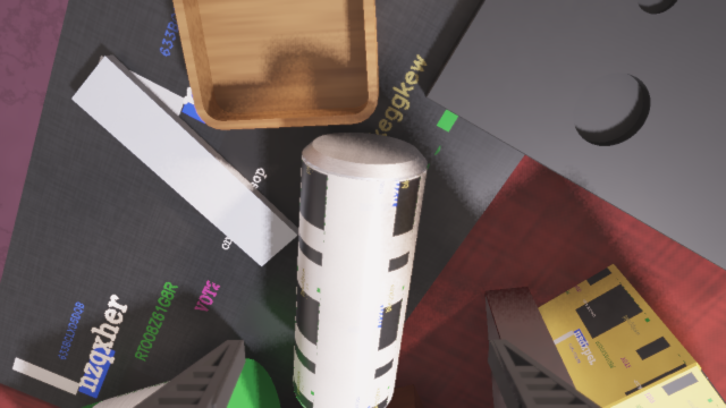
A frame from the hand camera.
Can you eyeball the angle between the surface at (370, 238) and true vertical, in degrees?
77
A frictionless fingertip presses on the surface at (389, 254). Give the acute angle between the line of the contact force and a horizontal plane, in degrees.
57
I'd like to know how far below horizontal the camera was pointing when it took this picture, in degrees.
66
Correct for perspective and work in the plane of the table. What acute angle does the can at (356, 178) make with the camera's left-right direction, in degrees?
85
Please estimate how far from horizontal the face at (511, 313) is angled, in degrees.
90
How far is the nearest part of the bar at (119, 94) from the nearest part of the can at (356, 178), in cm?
1.1
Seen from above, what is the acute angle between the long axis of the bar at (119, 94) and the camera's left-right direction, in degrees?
47
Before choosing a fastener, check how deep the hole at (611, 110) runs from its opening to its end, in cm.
0.6
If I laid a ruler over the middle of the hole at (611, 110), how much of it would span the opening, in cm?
3.2
